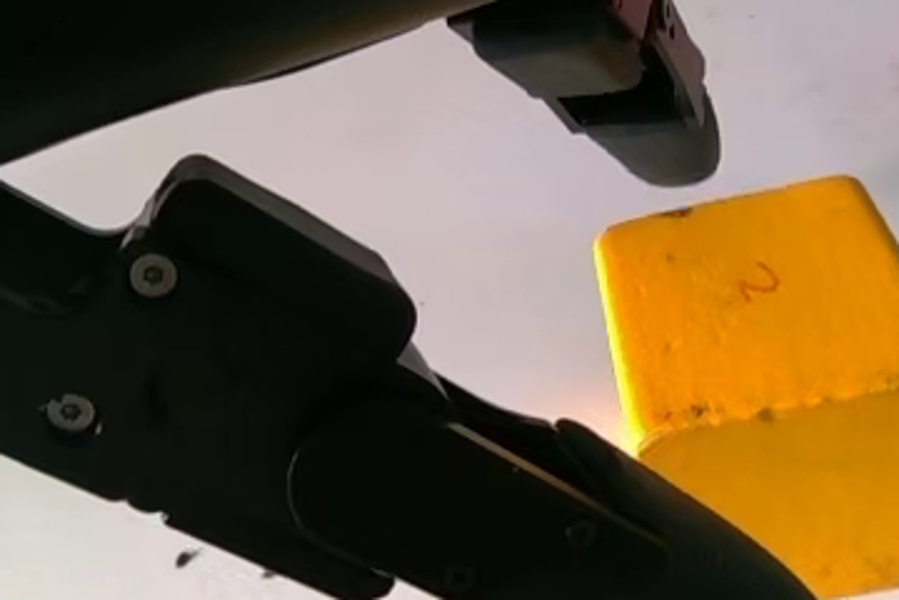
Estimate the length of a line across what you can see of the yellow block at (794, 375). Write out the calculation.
Real size ≈ 6.4 cm
Opposite edges: (756, 193), (841, 594)
Size in pixels = sqrt((841 - 756)^2 + (594 - 193)^2) = 410 px
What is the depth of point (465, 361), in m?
0.225
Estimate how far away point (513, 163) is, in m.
0.280
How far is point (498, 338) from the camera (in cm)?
22.9
